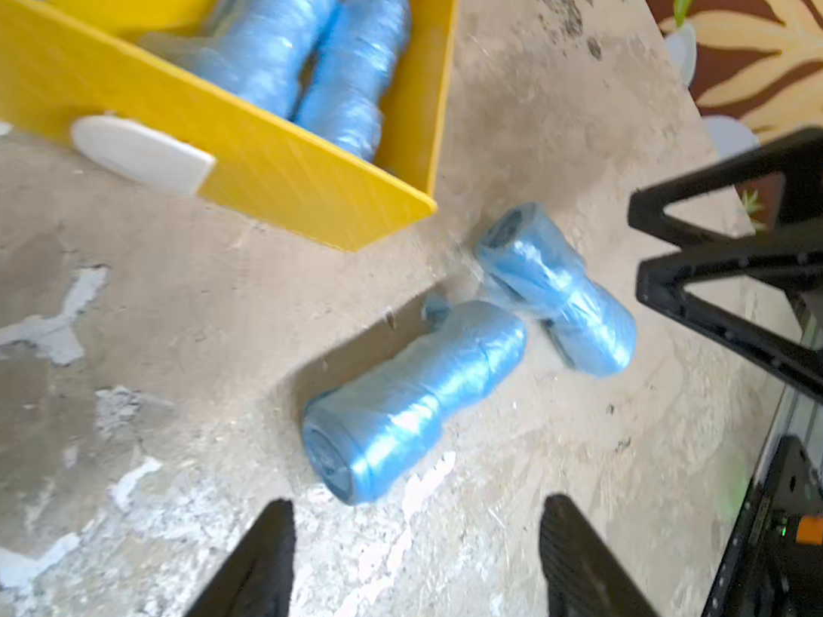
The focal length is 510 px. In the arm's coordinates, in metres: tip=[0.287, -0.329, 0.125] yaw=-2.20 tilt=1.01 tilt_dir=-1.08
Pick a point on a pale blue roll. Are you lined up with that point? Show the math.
Pale blue roll: pixel (373, 425)
Going straight down, the gripper lands at: (244, 496)
Offset right in the picture: about 0.031 m
Offset up in the picture: about 0.022 m
Picture right, in the arm's axes = (cos(yaw), sin(yaw)) = (cos(-2.20), sin(-2.20)) = (-0.589, -0.808)
Picture up, in the arm's axes = (-sin(yaw), cos(yaw)) = (0.808, -0.589)
Move = offset right * picture right + offset up * picture up = 0.031 * (-0.589, -0.808) + 0.022 * (0.808, -0.589) = (0.000, -0.038) m
Target = tip + move = (0.287, -0.329) + (0.000, -0.038) = (0.287, -0.367) m
Length of the move = sqrt(0.000^2 + (-0.038)^2) = 0.038 m
Lined up (within 0.02 m)? 0.038 >= 0.02, so no
